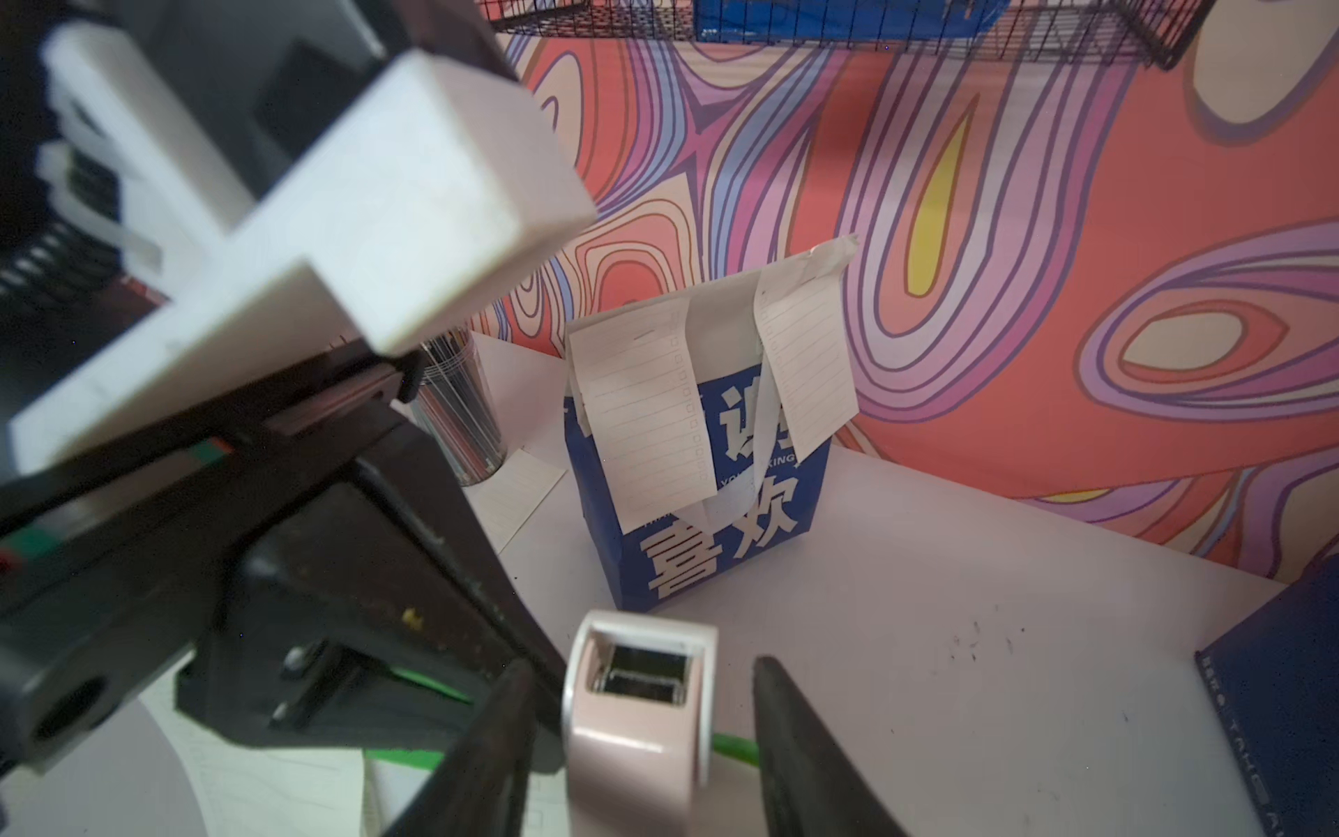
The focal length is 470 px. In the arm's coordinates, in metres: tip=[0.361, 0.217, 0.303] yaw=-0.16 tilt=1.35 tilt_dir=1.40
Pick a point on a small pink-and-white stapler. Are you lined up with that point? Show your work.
Small pink-and-white stapler: at (638, 732)
Going straight down, the gripper lands at: (650, 701)
Error right in the image ≈ -0.002 m
Error up in the image ≈ -0.005 m
Image right, in the arm's axes = (cos(yaw), sin(yaw)) = (cos(-0.16), sin(-0.16)) = (0.987, -0.159)
Image up, in the arm's axes = (-sin(yaw), cos(yaw)) = (0.159, 0.987)
Move = error right × image right + error up × image up = -0.002 × (0.987, -0.159) + (-0.005) × (0.159, 0.987) = (-0.003, -0.005) m
New position = tip + move = (0.361, 0.217) + (-0.003, -0.005) = (0.358, 0.212) m
Distance to move = √((-0.003)² + (-0.005)²) = 0.006 m
Lined up (within 0.02 m)? 0.006 < 0.02, so yes
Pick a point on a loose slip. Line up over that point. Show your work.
Loose slip: at (525, 492)
Going straight down, the gripper lands at: (650, 701)
Error right in the image ≈ -0.132 m
Error up in the image ≈ 0.304 m
Image right, in the arm's axes = (cos(yaw), sin(yaw)) = (cos(-0.16), sin(-0.16)) = (0.987, -0.159)
Image up, in the arm's axes = (-sin(yaw), cos(yaw)) = (0.159, 0.987)
Move = error right × image right + error up × image up = -0.132 × (0.987, -0.159) + 0.304 × (0.159, 0.987) = (-0.082, 0.321) m
New position = tip + move = (0.361, 0.217) + (-0.082, 0.321) = (0.279, 0.538) m
Distance to move = √((-0.082)² + 0.321²) = 0.331 m
Lined up already (within 0.02 m)? 0.331 ≥ 0.02, so no
